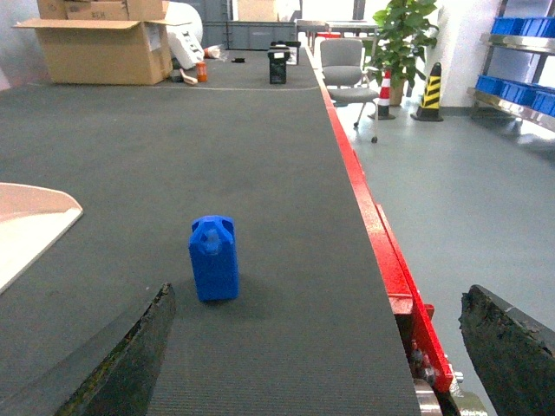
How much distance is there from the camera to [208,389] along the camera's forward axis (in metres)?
0.306

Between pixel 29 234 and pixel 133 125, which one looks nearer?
pixel 29 234

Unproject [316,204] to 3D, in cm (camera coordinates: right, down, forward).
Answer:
(5.8, -2.0, 60.7)

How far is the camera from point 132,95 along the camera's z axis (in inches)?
52.69

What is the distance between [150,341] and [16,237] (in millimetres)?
540

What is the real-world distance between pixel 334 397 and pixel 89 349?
0.275 metres

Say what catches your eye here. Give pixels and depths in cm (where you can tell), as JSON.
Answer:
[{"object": "red edge strip", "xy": [381, 243], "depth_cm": 50.7}, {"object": "steel rack", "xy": [523, 42]}]

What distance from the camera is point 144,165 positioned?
0.750 meters

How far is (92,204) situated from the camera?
0.597 m

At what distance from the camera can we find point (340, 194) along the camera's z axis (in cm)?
63.9

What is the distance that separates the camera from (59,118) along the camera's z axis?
3.478 feet

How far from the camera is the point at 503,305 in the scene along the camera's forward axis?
92 mm

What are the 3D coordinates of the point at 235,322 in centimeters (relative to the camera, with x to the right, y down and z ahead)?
(-5.1, 11.4, 36.9)

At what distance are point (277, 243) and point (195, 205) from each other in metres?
0.184

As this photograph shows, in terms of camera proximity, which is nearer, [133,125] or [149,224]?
[149,224]

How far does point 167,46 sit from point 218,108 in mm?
737

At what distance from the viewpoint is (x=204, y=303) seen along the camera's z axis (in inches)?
15.43

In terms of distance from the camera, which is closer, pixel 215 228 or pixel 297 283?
pixel 215 228
